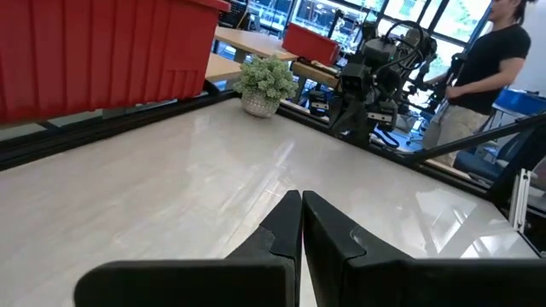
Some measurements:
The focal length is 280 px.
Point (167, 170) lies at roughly 38.8 centimeters from the camera.
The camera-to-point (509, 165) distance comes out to 65.5 centimeters.
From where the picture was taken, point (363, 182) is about 55.8 centimeters away.
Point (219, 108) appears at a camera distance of 68.0 centimeters.
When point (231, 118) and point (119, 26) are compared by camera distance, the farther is point (231, 118).
